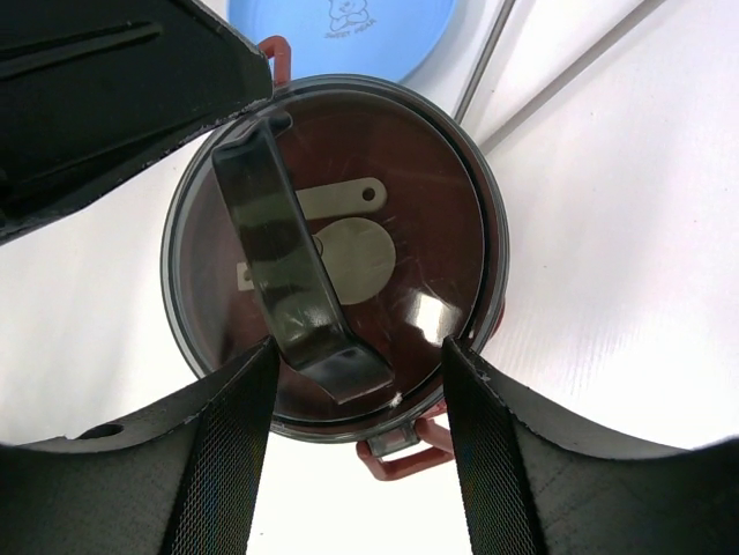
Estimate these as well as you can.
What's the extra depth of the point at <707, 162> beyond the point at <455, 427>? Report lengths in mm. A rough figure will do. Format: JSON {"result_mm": 174}
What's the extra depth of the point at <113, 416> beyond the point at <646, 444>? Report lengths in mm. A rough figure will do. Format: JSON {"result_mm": 331}
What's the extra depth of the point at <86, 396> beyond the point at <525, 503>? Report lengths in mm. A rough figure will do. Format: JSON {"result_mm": 337}
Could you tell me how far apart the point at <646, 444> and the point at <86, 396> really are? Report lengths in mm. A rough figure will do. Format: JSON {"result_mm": 463}
